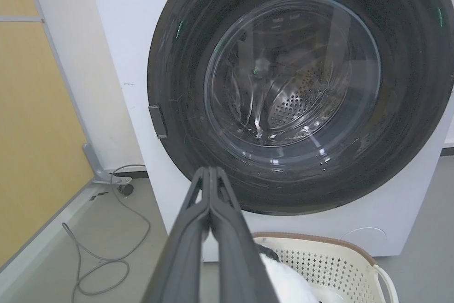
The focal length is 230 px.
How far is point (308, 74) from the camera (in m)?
0.425
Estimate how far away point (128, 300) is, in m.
0.625
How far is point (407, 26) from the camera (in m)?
0.315
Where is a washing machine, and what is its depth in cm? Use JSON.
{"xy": [291, 91], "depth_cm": 44.6}
